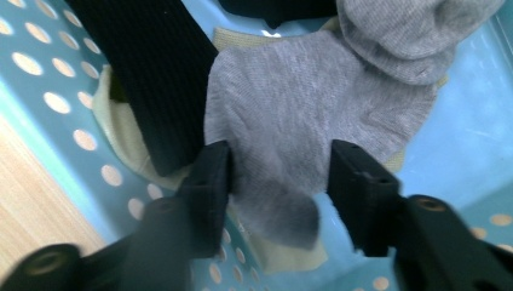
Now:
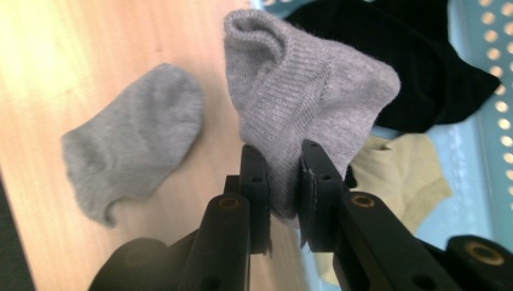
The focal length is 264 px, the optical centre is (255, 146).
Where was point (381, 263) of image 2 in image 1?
on the gripper
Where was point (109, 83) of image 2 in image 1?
out of view
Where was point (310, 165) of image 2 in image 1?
on the gripper
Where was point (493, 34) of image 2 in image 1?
out of view
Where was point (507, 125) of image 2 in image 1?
out of view
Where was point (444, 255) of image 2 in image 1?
on the gripper
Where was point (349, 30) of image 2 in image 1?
out of view
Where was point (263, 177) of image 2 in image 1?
on the gripper
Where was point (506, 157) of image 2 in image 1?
out of view
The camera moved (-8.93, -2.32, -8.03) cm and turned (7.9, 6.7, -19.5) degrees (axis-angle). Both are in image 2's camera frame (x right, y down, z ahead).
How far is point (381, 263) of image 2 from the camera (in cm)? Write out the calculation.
Same point in image 1: it moves with the camera, so can't triangulate
Depth by eye ≈ 5.0 cm
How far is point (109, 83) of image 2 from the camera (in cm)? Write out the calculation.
Same point in image 1: out of view, so can't triangulate
Depth by eye ≈ 21.8 cm
